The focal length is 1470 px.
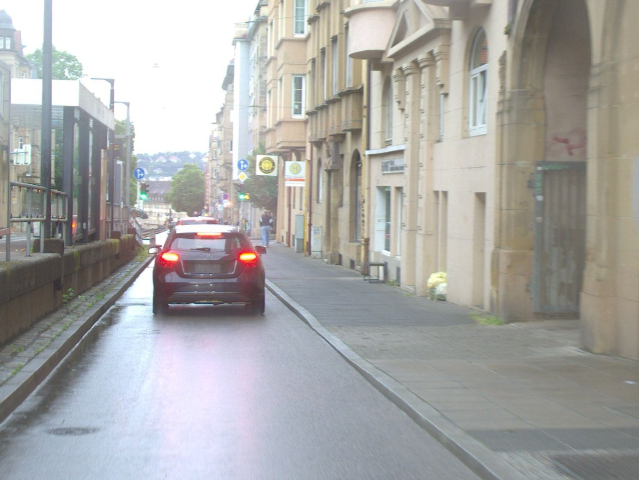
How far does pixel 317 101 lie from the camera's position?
5828 cm

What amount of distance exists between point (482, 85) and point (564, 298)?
5560 millimetres

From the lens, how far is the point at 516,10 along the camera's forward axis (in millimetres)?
21250

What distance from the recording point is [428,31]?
28.2m

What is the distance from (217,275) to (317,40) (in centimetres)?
3693

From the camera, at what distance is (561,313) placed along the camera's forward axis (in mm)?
19925

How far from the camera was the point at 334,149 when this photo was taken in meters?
50.7

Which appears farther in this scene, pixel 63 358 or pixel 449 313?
pixel 449 313

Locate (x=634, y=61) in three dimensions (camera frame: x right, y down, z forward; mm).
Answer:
(3297, -1859, 15405)

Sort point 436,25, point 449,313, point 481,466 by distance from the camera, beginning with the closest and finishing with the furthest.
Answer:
point 481,466, point 449,313, point 436,25

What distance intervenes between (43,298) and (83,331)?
169cm

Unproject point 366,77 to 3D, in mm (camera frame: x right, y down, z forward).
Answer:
(1224, -4237, 38632)

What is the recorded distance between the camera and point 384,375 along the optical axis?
14616mm

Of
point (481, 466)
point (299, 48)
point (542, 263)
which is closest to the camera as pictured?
point (481, 466)

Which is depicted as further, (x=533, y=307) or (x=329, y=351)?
(x=533, y=307)

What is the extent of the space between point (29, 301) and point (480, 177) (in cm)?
1002

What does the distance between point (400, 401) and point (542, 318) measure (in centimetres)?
799

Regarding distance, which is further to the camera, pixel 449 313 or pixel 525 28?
pixel 449 313

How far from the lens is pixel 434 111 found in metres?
27.5

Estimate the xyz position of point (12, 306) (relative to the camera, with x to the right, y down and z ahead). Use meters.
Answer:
(-2.97, 0.63, 14.21)

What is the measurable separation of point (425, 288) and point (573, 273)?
952 centimetres

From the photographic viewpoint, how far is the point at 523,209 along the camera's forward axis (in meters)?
19.9

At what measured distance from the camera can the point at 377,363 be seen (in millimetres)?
16110
